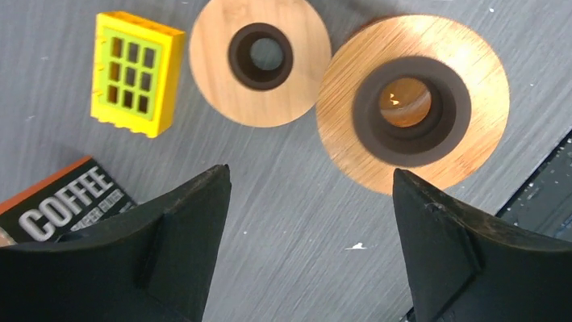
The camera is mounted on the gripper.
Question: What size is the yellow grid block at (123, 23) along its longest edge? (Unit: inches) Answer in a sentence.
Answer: At its longest, the yellow grid block at (123, 23) measures roughly 4.0 inches.

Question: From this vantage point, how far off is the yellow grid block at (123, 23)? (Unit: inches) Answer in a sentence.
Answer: From the lens, the yellow grid block at (123, 23) is about 11.4 inches away.

